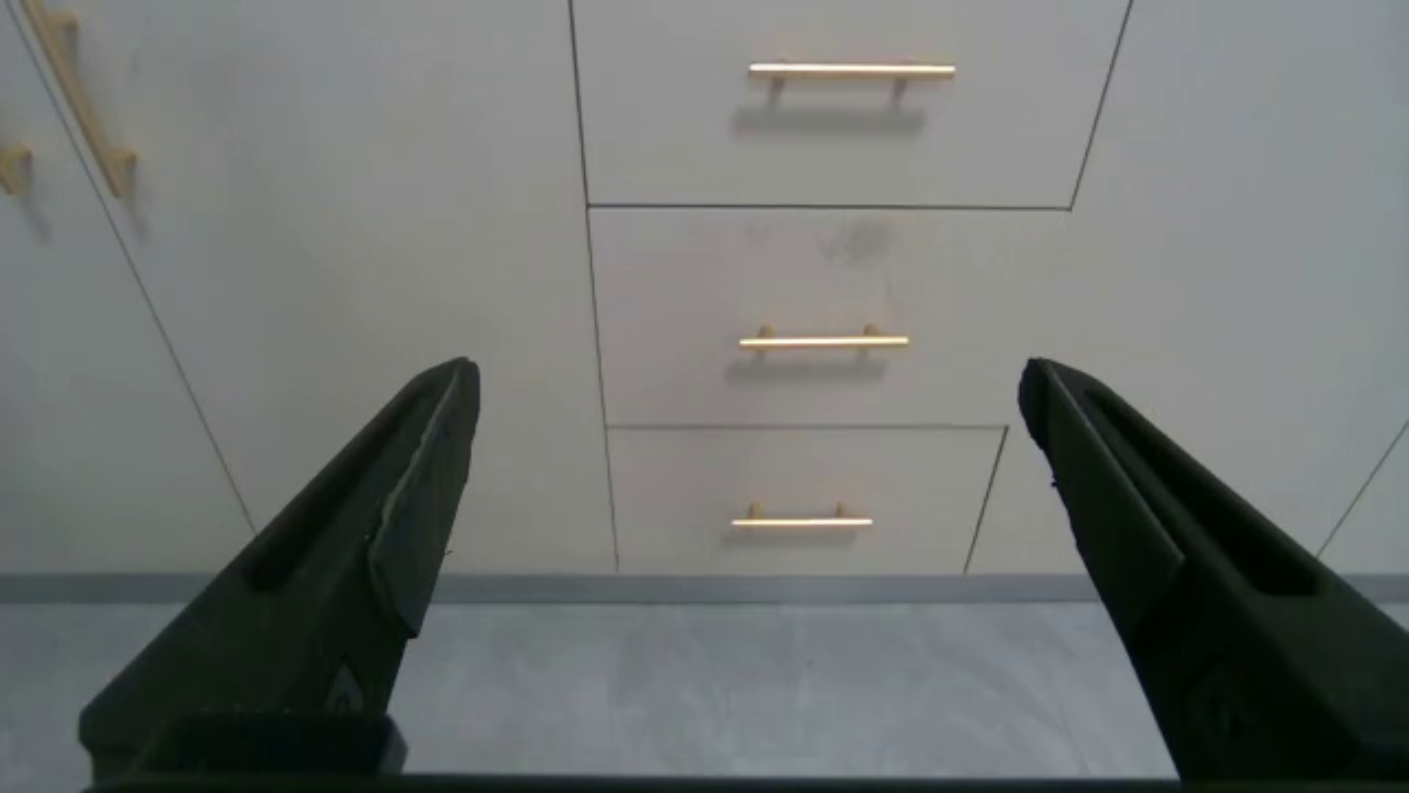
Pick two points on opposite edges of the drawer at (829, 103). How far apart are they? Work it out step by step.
Physical span: about 39.0 cm
Endpoints: (582, 103), (1097, 103)
Apparent span = 1097 - 582 = 515 px
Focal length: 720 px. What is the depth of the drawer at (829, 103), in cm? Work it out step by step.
Distance from the camera = focal length * physical span / apparent span = 720 * 39.0 / 515 = 54.5 cm
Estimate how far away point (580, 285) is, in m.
0.630
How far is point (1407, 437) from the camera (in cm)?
74.5
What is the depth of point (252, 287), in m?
0.631
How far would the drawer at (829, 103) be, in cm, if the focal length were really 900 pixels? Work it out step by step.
Distance from the camera = focal length * physical span / apparent span = 900 * 39.0 / 515 = 68.2 cm
